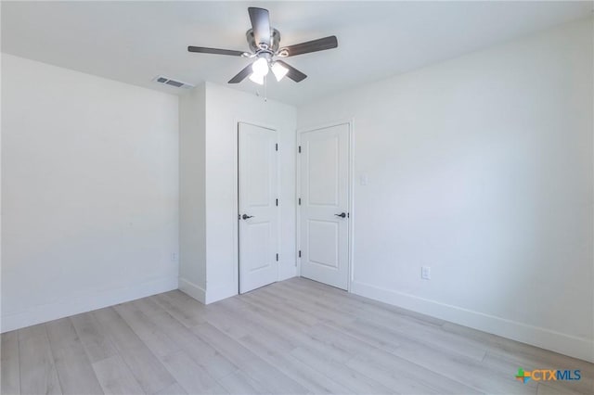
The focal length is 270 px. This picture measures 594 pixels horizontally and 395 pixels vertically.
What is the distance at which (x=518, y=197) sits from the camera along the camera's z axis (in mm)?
2293

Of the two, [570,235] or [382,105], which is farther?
[382,105]

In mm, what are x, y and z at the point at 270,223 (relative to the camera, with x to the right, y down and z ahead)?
(-365, 365, 3775)

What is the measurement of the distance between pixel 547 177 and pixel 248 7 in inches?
101

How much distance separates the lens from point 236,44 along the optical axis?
236 cm

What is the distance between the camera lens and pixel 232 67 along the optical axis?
9.00ft

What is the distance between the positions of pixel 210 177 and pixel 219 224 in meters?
0.56

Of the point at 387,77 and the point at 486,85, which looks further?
the point at 387,77

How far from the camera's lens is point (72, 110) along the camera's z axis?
9.25 feet

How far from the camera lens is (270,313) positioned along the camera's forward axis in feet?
9.34

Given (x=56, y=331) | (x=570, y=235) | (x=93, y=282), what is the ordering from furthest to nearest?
(x=93, y=282), (x=56, y=331), (x=570, y=235)

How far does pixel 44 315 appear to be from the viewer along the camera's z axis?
2656 mm

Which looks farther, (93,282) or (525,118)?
(93,282)

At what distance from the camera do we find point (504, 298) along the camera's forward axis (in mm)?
2363

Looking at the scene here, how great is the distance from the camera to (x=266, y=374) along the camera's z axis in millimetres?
1911

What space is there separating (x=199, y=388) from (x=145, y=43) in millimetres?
2684

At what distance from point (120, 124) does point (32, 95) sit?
2.41ft

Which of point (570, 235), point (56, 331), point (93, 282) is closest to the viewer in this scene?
point (570, 235)

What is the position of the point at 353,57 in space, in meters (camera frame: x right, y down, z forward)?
(0.53, -1.32, 2.56)

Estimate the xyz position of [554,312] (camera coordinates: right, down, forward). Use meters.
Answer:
(2.03, 0.90, 2.15)

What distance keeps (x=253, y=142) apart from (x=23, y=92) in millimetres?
2249

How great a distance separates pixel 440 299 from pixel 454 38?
7.80 feet

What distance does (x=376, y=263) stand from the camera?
320cm
